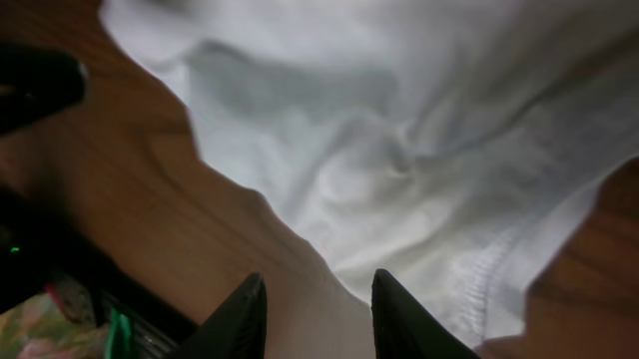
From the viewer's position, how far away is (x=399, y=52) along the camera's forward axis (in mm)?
125

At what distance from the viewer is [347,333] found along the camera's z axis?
196 millimetres

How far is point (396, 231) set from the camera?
155 mm

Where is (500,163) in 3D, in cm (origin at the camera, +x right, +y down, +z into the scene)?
(6.9, -0.6, 12.1)

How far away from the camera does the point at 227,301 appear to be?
0.243 feet

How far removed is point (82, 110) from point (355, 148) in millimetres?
216

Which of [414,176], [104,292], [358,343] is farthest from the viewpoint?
[104,292]

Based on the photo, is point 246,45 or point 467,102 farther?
point 246,45

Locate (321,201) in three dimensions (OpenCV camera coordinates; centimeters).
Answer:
(0.3, 1.2, 16.5)

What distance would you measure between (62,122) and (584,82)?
33.1cm

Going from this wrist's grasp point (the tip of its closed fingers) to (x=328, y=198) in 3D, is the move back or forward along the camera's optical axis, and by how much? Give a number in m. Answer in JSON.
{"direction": "forward", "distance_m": 0.068}

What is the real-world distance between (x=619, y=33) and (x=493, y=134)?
0.04 meters

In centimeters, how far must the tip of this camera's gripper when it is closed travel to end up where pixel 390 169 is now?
7.1

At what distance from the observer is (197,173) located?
8.10 inches

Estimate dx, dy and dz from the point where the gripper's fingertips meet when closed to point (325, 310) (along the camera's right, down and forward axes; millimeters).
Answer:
(6, 46, 103)

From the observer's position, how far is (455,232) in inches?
5.60

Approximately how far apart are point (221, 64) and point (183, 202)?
4.18 inches

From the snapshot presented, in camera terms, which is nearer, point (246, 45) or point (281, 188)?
point (246, 45)

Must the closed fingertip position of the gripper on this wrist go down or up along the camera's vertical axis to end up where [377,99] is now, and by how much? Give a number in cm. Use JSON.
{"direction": "up", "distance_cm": 6.8}

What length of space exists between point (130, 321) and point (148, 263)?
6.1 cm

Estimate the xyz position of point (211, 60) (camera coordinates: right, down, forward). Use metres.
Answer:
(-0.054, -0.060, 0.165)

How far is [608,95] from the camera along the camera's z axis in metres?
0.10

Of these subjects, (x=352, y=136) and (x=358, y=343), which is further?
(x=358, y=343)

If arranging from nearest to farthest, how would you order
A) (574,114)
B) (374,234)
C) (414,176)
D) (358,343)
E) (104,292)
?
(574,114)
(414,176)
(374,234)
(358,343)
(104,292)

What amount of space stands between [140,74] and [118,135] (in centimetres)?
5.8

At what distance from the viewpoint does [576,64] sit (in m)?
0.10

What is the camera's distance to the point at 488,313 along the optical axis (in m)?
0.15
